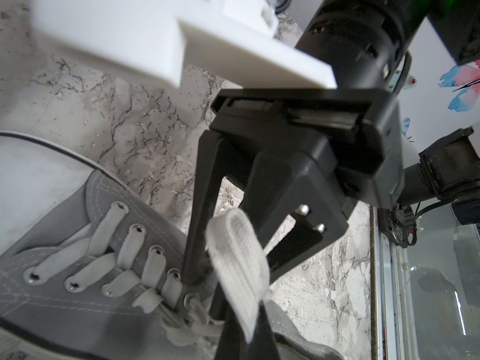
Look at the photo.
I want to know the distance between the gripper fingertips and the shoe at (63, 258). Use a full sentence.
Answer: From the end effector fingertips to the shoe at (63, 258) it is 8.9 cm.
